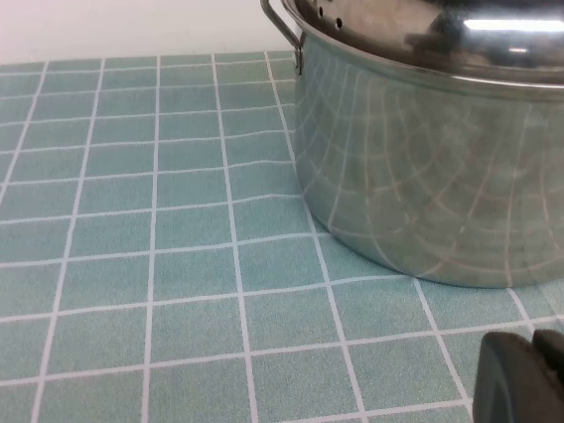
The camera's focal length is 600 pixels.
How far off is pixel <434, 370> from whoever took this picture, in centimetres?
approx. 29.9 cm

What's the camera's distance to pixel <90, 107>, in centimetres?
approx. 51.5 cm

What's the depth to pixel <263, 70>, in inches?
approx. 22.6 in

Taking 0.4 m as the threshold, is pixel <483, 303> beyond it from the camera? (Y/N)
N

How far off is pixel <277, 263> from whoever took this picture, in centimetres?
approx. 36.1 cm

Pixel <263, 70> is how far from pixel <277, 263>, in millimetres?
approx. 269 mm

